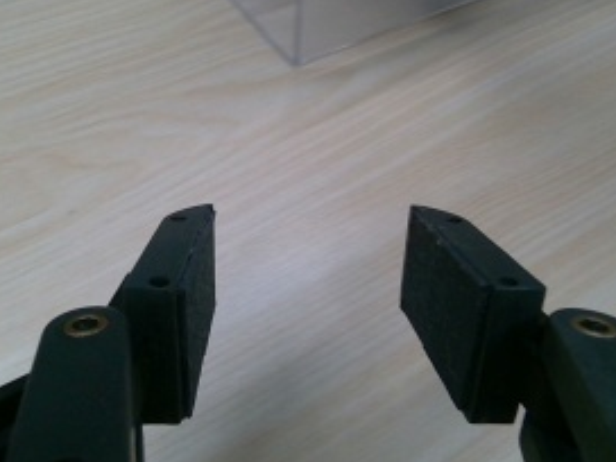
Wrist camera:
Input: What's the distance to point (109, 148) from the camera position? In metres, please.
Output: I'd estimate 0.172 metres.
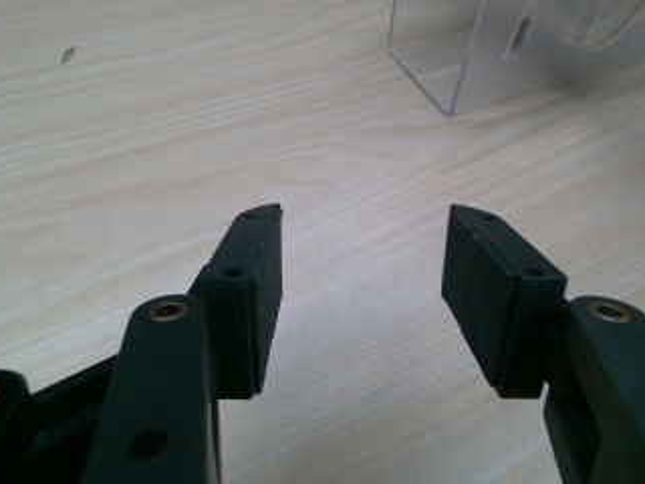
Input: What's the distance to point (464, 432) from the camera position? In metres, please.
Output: I'd estimate 0.138 metres.
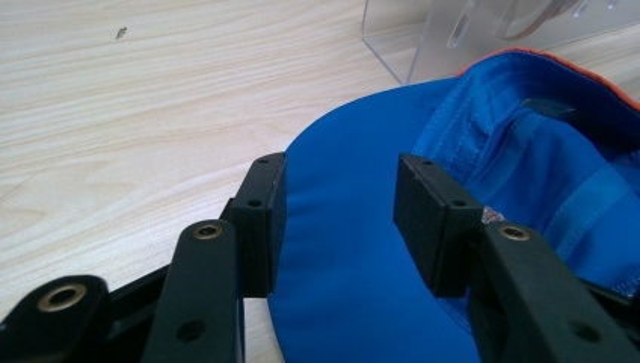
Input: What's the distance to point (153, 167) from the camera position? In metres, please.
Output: I'd estimate 0.179 metres.
